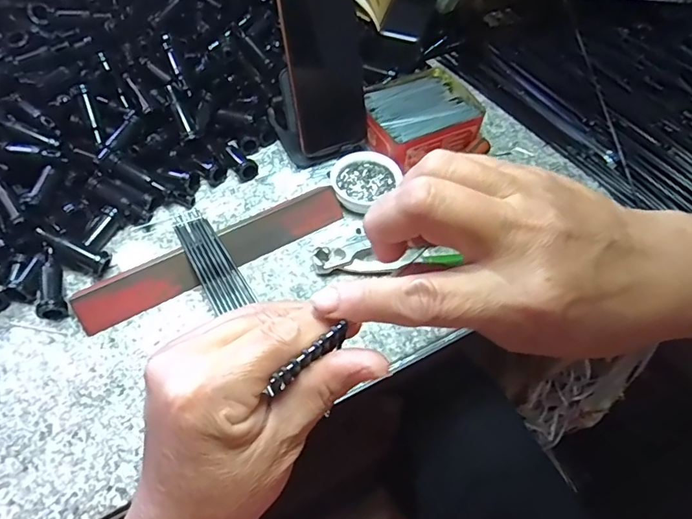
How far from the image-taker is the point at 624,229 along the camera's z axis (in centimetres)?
19.2

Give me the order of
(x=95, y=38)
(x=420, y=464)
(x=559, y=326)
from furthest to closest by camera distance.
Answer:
(x=420, y=464) → (x=95, y=38) → (x=559, y=326)

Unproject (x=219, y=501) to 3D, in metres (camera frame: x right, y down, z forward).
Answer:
(-0.046, 0.088, 0.176)

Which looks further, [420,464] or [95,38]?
[420,464]

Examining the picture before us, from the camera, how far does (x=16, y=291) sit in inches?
16.60

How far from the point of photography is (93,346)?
41.3 centimetres

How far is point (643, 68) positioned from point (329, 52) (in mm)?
365

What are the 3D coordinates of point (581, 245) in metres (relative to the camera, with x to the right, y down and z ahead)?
(0.084, -0.005, 0.173)

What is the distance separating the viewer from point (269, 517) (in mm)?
929

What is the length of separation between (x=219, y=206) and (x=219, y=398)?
0.37 meters

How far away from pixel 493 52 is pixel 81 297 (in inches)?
23.08

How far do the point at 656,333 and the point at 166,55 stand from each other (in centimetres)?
52.4

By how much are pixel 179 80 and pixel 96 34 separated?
0.10 m

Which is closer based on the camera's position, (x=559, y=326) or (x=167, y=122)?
(x=559, y=326)

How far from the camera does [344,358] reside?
0.606 feet

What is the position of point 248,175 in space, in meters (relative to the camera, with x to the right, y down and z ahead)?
(-0.107, -0.092, 0.523)

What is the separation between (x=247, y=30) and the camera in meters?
0.59

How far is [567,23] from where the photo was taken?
0.57m

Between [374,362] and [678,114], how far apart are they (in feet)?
1.77

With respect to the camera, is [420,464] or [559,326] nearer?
[559,326]

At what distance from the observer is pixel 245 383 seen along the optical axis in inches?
6.83

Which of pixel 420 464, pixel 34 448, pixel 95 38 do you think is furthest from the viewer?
pixel 420 464

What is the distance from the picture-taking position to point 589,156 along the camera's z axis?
1.801 feet
